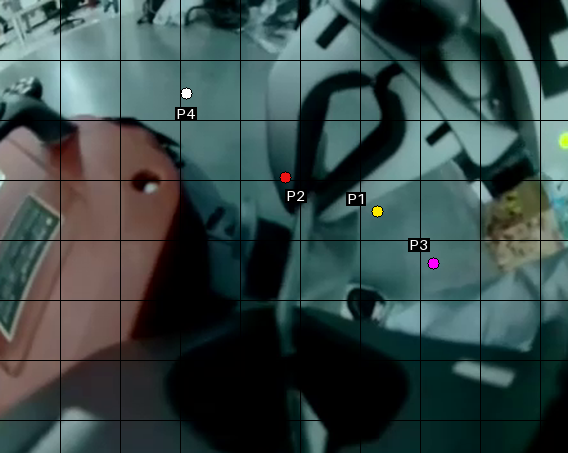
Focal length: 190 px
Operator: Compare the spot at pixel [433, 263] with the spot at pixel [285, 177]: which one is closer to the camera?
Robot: spot at pixel [285, 177]
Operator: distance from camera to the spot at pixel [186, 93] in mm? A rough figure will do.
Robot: 589
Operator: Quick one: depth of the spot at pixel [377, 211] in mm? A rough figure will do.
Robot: 606
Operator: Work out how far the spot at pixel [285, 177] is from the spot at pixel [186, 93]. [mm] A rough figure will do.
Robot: 776
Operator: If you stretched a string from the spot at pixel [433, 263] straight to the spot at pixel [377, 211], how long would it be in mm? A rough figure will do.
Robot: 311
